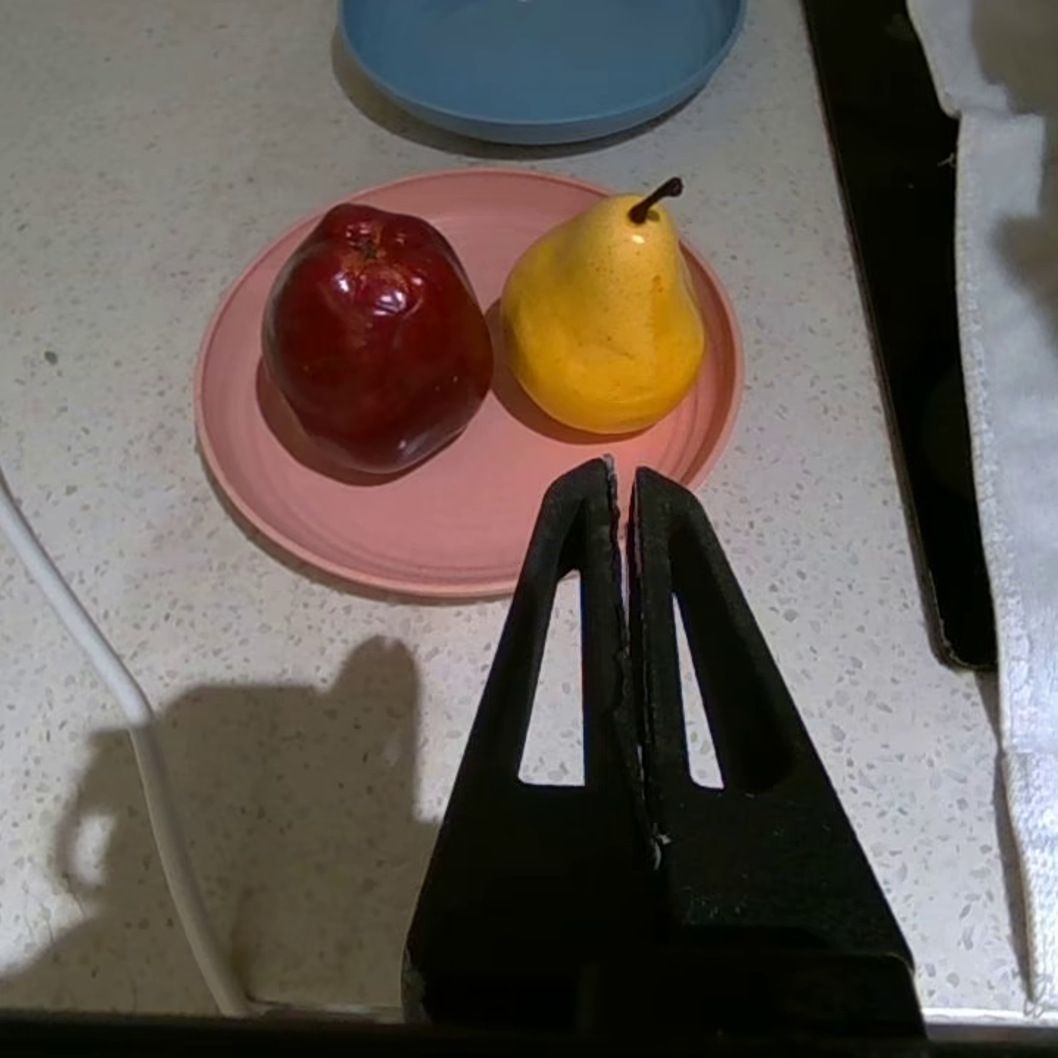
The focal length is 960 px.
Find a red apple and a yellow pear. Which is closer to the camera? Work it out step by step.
Red apple: pixel (373, 335), depth ≈ 28.2 cm
Yellow pear: pixel (604, 315), depth ≈ 31.4 cm
Depths: 28.2 < 31.4
Closer: red apple
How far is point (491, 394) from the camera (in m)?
0.36
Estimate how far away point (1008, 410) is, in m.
0.33
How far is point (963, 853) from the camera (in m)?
0.27
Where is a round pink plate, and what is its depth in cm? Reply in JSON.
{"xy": [456, 516], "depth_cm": 33.4}
